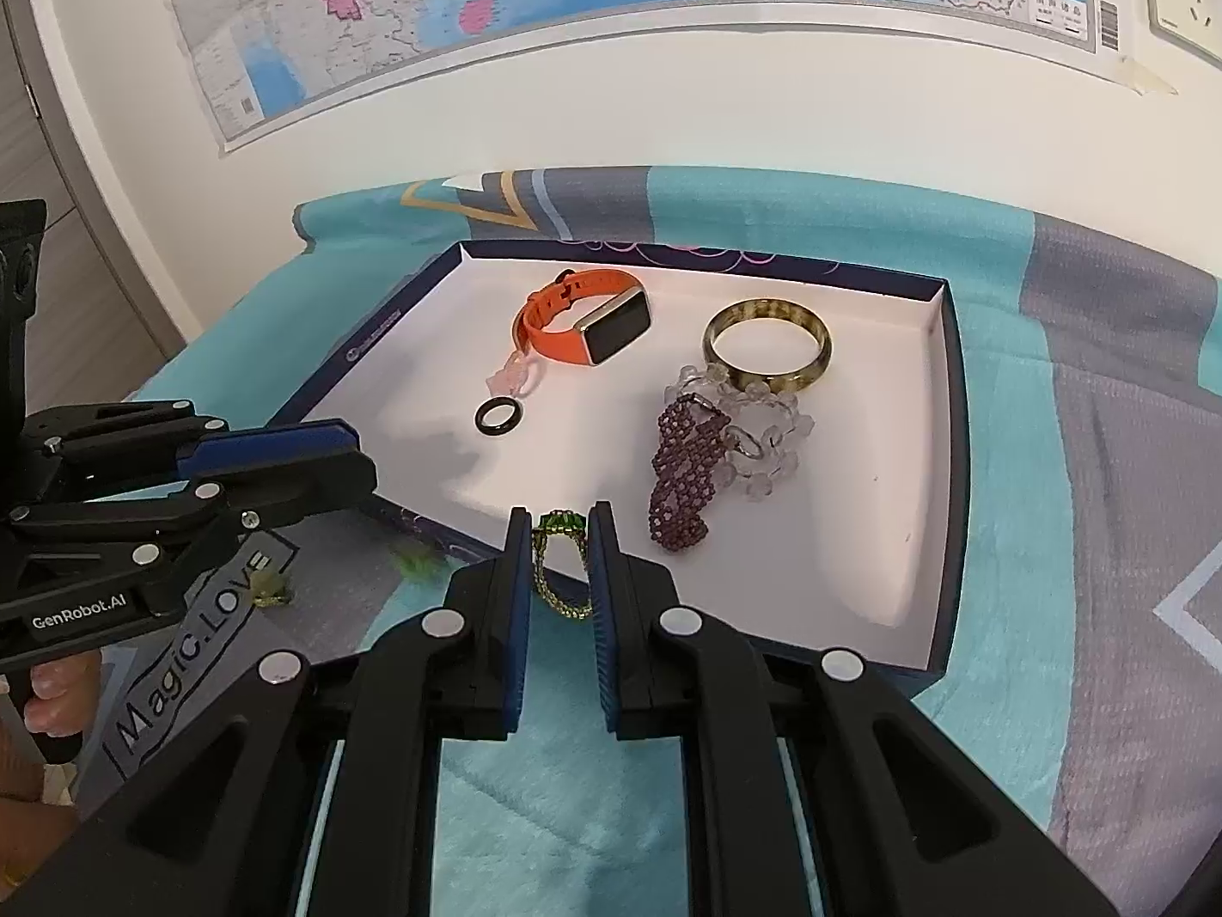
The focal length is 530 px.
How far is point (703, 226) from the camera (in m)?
0.321
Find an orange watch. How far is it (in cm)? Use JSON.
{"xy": [601, 333], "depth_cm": 24.9}
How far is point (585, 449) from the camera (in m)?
0.220
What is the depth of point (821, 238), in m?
0.280
